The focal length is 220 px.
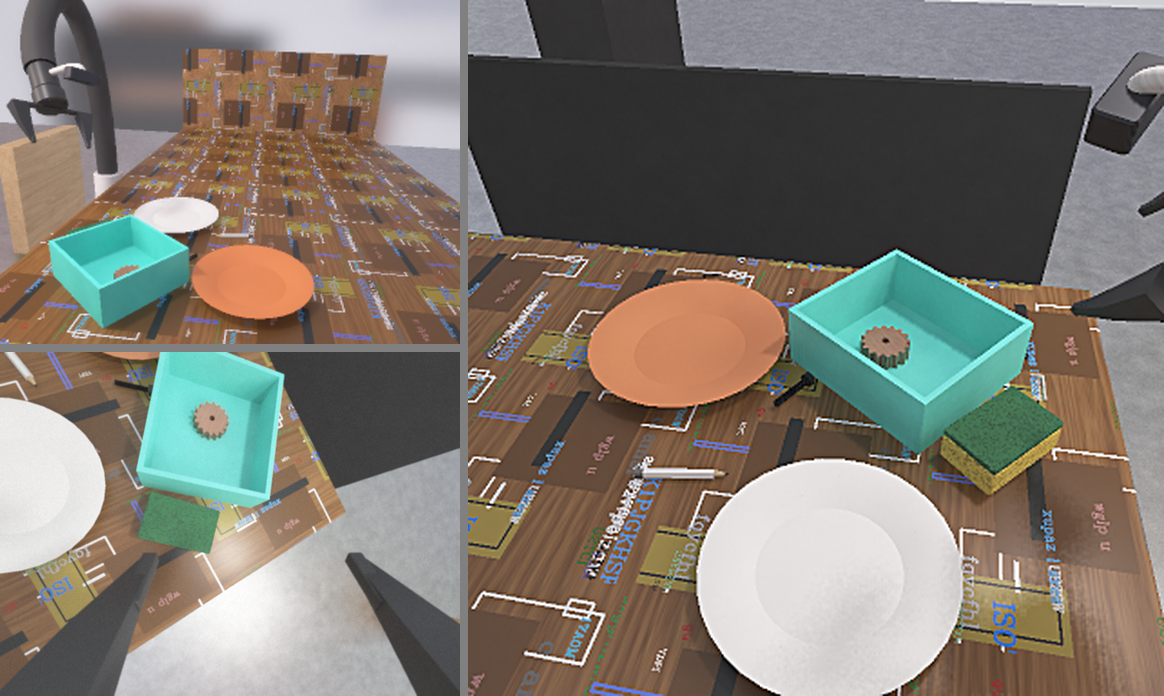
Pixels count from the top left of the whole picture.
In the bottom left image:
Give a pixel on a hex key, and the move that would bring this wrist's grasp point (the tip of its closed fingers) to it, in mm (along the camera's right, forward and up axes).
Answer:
(249, 524), offset (18, 234, 18)

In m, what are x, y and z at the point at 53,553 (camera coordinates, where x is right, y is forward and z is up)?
(-0.218, 0.270, -0.036)

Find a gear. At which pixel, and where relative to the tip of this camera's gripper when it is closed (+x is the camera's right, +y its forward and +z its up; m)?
(210, 421), offset (-0.042, 0.212, 0.176)

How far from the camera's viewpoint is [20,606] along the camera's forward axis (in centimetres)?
26.9

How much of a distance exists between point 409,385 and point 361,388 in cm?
11.6

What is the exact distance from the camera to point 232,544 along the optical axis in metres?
0.350

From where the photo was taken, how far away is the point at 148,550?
0.315 m

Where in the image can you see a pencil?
(20, 367)

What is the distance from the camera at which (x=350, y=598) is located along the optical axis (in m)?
1.220

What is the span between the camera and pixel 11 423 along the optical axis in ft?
0.900

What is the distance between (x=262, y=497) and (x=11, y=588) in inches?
13.07

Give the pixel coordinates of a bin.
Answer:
(222, 455)

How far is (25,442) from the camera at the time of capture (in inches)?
11.10

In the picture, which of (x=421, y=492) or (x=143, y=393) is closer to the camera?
(x=143, y=393)

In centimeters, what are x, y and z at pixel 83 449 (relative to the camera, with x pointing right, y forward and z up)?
(-19.3, 29.0, 9.8)

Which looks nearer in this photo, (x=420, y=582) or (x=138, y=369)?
(x=138, y=369)

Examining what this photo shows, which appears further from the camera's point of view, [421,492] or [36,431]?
[421,492]

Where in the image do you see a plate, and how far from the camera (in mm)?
[44, 485], 283 mm

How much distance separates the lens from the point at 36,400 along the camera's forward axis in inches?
11.53

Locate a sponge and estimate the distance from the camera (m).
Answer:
(178, 523), 0.294 m

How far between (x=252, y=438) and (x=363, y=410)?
1.504ft

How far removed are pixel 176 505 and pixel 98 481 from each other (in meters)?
0.107

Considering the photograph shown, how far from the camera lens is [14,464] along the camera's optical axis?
0.907 ft
